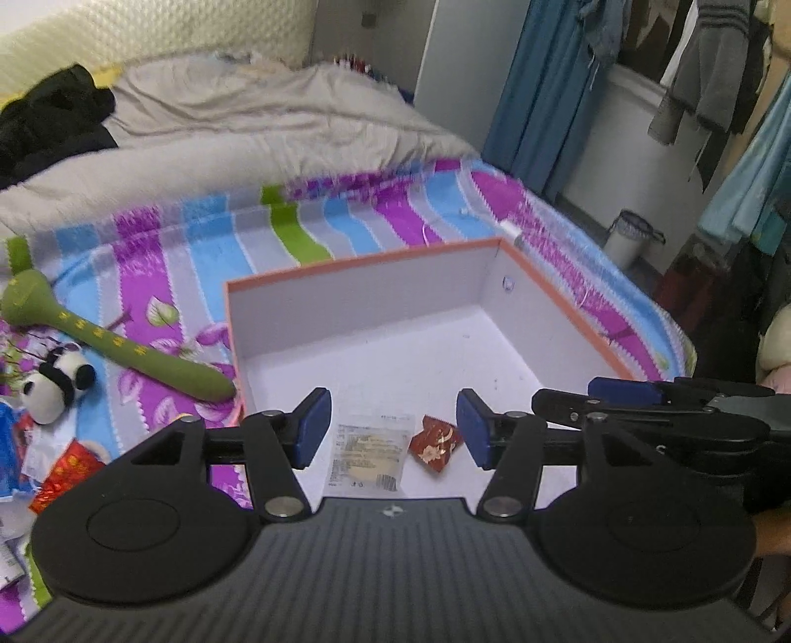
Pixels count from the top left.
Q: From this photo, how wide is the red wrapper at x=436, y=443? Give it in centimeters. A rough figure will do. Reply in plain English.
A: 4 centimetres
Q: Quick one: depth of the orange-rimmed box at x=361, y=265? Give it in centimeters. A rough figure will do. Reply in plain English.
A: Somewhere near 38 centimetres.
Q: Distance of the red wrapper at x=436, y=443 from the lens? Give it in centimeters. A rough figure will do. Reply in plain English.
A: Estimated at 34 centimetres.
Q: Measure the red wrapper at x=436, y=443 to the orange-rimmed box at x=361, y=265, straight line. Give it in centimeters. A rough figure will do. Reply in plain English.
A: 19 centimetres or so.
